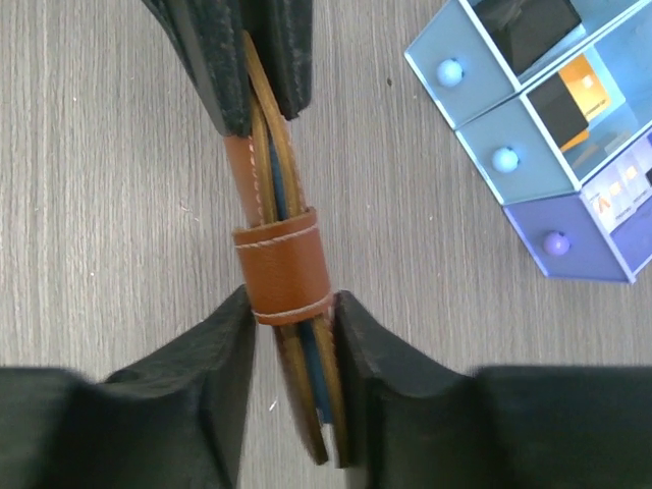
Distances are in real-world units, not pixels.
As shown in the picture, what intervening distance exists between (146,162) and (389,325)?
0.21 meters

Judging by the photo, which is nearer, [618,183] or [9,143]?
[9,143]

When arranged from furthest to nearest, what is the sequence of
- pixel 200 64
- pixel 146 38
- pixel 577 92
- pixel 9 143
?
1. pixel 577 92
2. pixel 146 38
3. pixel 9 143
4. pixel 200 64

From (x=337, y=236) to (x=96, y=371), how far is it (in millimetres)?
187

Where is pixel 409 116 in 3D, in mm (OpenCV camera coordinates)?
(65, -100, 349)

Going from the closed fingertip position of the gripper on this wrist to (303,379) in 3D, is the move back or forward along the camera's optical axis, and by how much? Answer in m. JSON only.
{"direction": "back", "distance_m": 0.049}

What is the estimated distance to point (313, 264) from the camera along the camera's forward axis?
0.09 metres

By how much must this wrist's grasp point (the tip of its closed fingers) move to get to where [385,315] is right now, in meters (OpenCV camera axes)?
(0.056, 0.036, 0.187)

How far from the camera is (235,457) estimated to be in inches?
3.72

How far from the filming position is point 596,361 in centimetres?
39.2

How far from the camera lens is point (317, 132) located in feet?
1.07

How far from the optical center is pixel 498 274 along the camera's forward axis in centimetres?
36.7

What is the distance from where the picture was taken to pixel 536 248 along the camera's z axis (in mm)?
368

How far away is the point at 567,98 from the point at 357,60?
0.17 meters

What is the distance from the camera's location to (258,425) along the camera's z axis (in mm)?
304

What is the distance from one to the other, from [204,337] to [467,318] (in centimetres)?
29.8

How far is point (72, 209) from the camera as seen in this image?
10.85 inches

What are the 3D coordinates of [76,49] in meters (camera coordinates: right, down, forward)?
(-0.165, -0.129, 0.280)

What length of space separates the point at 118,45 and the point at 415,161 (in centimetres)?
22.9

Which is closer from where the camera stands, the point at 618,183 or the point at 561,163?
the point at 561,163

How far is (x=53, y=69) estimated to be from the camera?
276 millimetres

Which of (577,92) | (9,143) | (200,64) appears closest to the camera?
(200,64)

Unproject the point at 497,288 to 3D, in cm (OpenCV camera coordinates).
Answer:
(13.9, 3.6, 36.6)

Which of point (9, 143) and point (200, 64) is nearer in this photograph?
point (200, 64)

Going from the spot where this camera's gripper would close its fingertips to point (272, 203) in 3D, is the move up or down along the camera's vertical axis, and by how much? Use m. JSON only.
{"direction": "up", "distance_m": 0.026}

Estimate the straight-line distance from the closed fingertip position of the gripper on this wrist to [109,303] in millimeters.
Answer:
186
